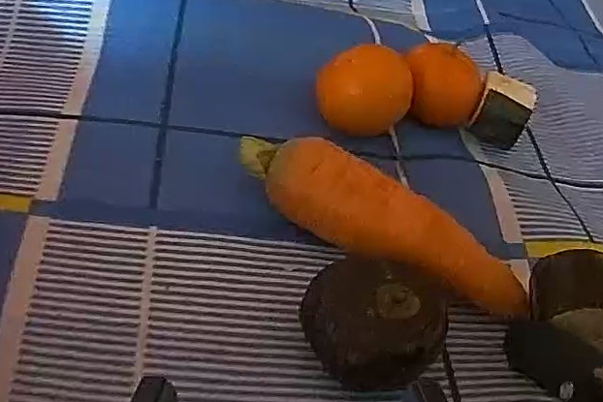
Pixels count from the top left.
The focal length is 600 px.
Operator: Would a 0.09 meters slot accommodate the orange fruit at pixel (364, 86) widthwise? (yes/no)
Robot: Yes
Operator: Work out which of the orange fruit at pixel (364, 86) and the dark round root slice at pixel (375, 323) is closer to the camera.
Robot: The dark round root slice
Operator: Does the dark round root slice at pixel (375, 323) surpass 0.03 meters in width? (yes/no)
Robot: Yes
